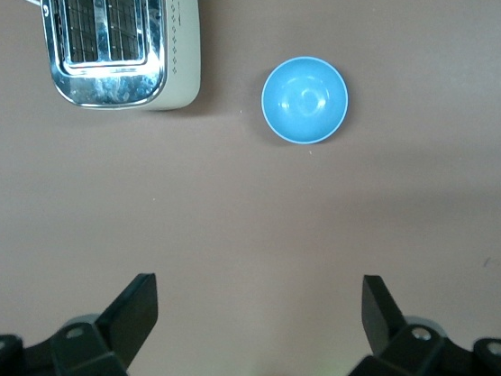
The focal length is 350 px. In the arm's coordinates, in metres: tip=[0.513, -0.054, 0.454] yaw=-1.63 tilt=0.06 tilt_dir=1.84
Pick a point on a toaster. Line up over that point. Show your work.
Toaster: at (119, 3)
Where the gripper would land: (290, 171)
Gap right in the picture ≈ -0.217 m
Gap up in the picture ≈ 0.247 m
Picture right, in the arm's axes = (cos(yaw), sin(yaw)) = (cos(-1.63), sin(-1.63)) = (-0.059, -0.998)
Picture up, in the arm's axes = (-sin(yaw), cos(yaw)) = (0.998, -0.059)
Move = gap right × picture right + gap up × picture up = -0.217 × (-0.059, -0.998) + 0.247 × (0.998, -0.059) = (0.259, 0.202) m
Goal = tip + move = (0.513, -0.054) + (0.259, 0.202) = (0.772, 0.148) m
Length of the move = √(0.259² + 0.202²) = 0.328 m
Lined up before the move (within 0.02 m)? 0.328 ≥ 0.02, so no
